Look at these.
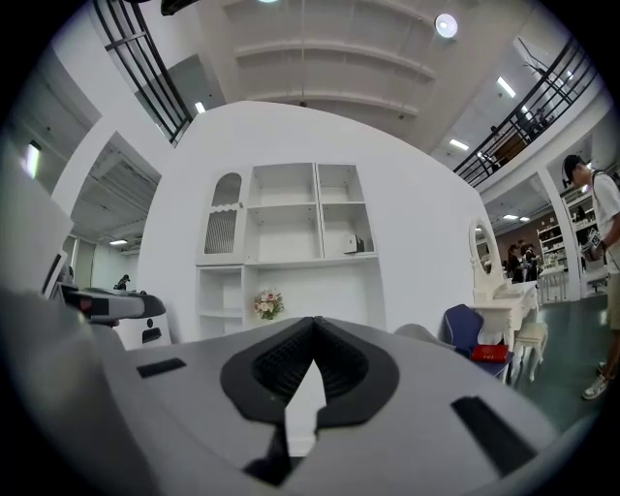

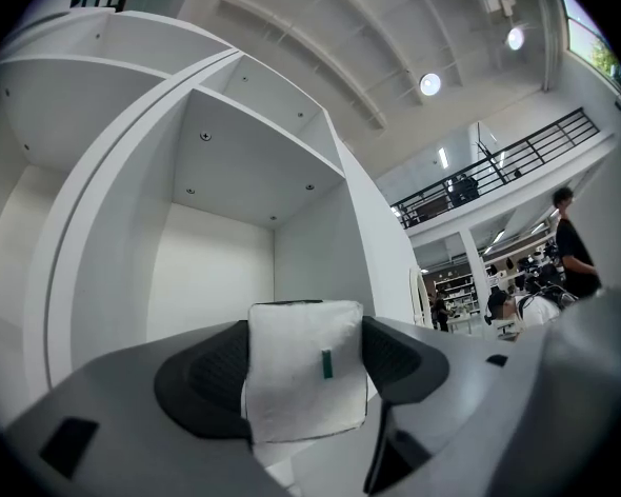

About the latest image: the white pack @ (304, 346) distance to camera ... 76 mm
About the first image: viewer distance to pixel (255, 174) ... 893 mm
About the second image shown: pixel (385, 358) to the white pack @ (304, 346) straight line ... 40 mm
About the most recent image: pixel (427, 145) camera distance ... 3378 mm
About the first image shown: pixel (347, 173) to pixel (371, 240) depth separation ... 201 mm
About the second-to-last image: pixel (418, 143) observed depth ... 3959 mm
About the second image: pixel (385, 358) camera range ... 62 mm
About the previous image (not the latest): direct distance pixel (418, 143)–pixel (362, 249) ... 6042 mm
